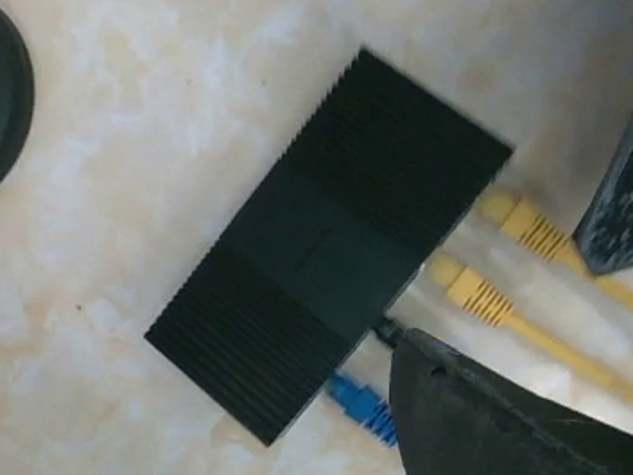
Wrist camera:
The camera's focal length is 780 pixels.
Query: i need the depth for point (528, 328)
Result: 295 millimeters.
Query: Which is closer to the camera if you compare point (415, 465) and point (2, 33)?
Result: Point (415, 465).
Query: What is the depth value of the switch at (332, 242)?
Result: 289 millimeters.
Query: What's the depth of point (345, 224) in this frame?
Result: 289 millimeters.
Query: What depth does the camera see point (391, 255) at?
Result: 286 millimeters.
